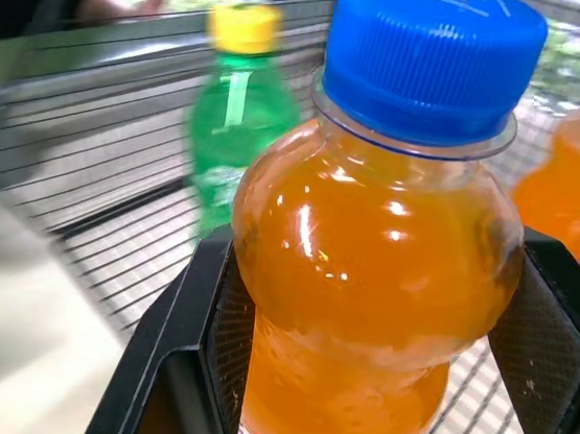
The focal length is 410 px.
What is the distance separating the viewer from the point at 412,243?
64 millimetres

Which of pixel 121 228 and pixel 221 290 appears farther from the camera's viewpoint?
pixel 121 228

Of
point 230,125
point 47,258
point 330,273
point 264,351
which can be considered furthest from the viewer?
point 47,258

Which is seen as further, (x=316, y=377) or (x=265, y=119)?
(x=265, y=119)

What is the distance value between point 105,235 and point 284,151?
10.25 inches

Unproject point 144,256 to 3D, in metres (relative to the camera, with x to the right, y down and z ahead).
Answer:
(-0.100, 0.027, 0.287)

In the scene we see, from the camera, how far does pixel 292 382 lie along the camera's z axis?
0.289 feet

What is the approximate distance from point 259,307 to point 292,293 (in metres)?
0.011

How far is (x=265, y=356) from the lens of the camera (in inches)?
3.56

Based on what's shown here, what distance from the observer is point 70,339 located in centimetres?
23.2

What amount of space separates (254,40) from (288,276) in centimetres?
13.6

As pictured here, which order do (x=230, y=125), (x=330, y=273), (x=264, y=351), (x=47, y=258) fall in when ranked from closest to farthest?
(x=330, y=273), (x=264, y=351), (x=230, y=125), (x=47, y=258)

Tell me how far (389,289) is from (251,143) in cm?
14.4

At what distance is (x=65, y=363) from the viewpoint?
22.1 cm

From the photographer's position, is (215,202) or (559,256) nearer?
(559,256)

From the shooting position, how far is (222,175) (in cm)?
19.9

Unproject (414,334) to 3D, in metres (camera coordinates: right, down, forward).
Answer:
(0.020, 0.019, 0.067)

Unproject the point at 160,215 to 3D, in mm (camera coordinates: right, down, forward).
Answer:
(-101, -1, 323)

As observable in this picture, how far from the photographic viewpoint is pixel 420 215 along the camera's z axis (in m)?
0.064

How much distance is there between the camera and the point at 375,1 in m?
0.054

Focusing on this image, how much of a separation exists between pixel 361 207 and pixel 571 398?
0.042 metres

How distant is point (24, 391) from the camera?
0.679 feet

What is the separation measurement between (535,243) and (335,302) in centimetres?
3.9
